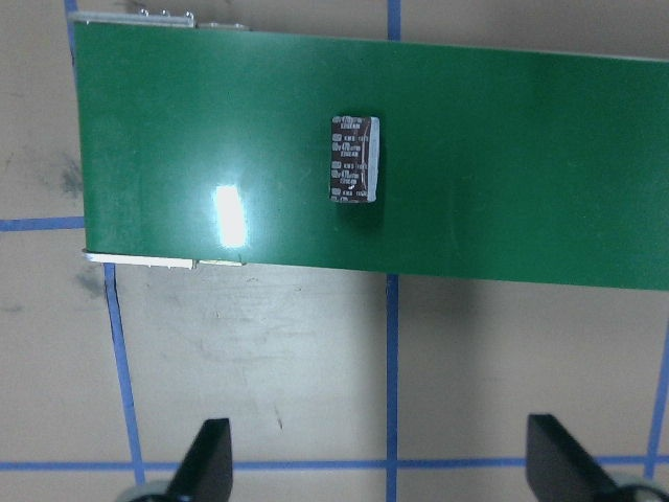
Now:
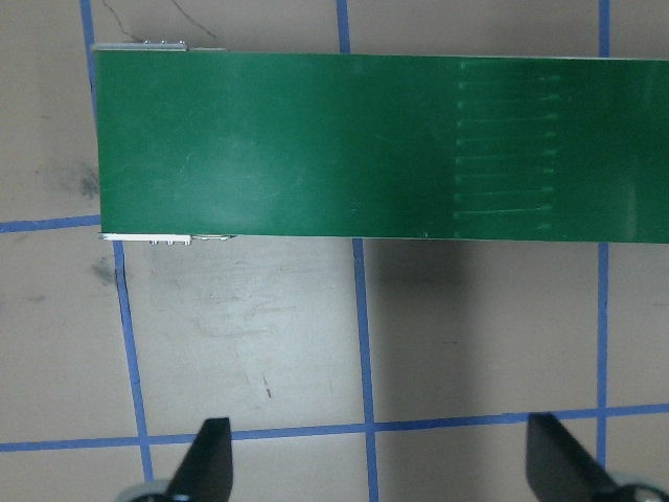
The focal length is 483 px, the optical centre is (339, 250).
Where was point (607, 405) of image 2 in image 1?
[658, 452]
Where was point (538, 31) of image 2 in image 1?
[636, 16]
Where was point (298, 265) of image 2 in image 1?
[320, 285]
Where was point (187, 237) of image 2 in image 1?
[188, 262]
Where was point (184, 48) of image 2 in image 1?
[192, 23]
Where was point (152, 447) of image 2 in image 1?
[147, 473]
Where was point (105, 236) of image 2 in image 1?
[90, 257]
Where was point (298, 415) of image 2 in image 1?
[312, 448]
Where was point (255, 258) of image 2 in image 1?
[270, 276]
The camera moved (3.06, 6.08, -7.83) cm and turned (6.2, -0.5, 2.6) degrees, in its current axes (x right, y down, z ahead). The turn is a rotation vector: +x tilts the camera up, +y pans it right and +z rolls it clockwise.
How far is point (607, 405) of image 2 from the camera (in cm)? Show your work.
In image 1: (658, 452)
Lens distortion: small
With the camera's turn undone = (658, 452) rotated by (-6.2, 0.5, -2.6) degrees = (692, 502)
Shift in y = 502 − 405 = 97 px
Pixels from centre = 502 − 250 = 252 px
Depth = (focal length × move down − pixels from centre × move ahead) ÷ shift = (483 × 6.08 − 252 × (-7.83)) ÷ 97 = (2936.64 − (-1973.16)) ÷ 97 = 4909.8 ÷ 97 = 50.6 cm
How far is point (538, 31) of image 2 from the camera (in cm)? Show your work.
In image 1: (636, 16)
Lens distortion: small
With the camera's turn undone = (636, 16) rotated by (-6.2, 0.5, -2.6) degrees = (619, 64)
Shift in x = 619 − 538 = 81 px
Pixels from centre = 619 − 339 = 280 px
Depth = (focal length × move right − pixels from centre × move ahead) ÷ shift = (483 × 3.06 − 280 × (-7.83)) ÷ 81 = (1477.98 − (-2192.4)) ÷ 81 = 3670.38 ÷ 81 = 45.3 cm
